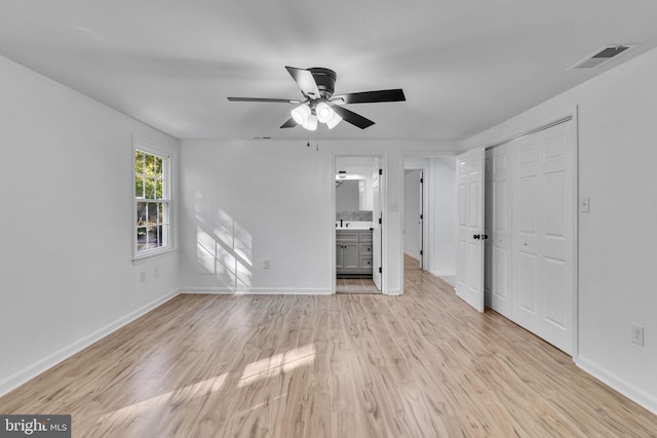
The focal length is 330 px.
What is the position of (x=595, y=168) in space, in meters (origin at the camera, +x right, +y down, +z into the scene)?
(2.11, -0.40, 2.57)

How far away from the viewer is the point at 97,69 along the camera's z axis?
2.47 metres

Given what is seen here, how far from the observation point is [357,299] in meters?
4.74

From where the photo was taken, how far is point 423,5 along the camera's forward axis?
1653mm

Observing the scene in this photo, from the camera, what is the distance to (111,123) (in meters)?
3.42

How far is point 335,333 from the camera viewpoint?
3.40 m

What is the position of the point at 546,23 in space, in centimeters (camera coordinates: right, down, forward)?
(121, -109, 182)

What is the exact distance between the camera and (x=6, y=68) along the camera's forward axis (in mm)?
2318

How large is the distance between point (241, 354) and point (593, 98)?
142 inches

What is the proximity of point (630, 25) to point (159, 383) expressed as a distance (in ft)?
12.4

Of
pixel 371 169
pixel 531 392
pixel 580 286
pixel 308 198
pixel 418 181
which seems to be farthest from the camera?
pixel 418 181

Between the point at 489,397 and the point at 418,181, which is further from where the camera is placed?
the point at 418,181

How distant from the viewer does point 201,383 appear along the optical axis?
2414 mm

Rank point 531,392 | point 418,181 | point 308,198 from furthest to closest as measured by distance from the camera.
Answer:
1. point 418,181
2. point 308,198
3. point 531,392

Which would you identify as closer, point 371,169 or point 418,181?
point 371,169

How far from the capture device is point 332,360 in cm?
280

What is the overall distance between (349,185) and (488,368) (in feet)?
16.4

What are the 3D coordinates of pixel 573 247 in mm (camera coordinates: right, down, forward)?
(2085, 245, 2783)

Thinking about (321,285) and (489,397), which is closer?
(489,397)

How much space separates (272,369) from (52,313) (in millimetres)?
1874

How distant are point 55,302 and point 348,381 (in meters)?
2.50

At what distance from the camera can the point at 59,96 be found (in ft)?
9.11

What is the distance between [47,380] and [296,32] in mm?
3037
